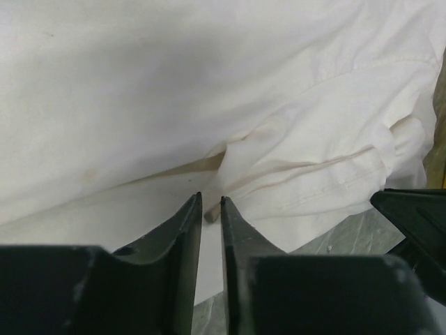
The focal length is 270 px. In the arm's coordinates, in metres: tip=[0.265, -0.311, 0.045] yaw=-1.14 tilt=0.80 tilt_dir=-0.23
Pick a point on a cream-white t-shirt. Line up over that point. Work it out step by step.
Cream-white t-shirt: at (209, 84)
Spot straight below the gripper: (189, 187)
Error right in the image ~ 0.013 m
Error up in the image ~ 0.062 m
Image right, in the arm's axes = (cos(yaw), sin(yaw)) = (cos(-1.14), sin(-1.14)) = (0.418, -0.909)
Image up, in the arm's axes = (-sin(yaw), cos(yaw)) = (0.909, 0.418)
Move = error right * image right + error up * image up = 0.013 * (0.418, -0.909) + 0.062 * (0.909, 0.418) = (0.062, 0.014) m
Target = tip + move = (0.265, -0.311) + (0.062, 0.014) = (0.327, -0.297) m
Length of the move = sqrt(0.062**2 + 0.014**2) = 0.064 m
Already lined up (within 0.02 m)? 0.064 >= 0.02, so no
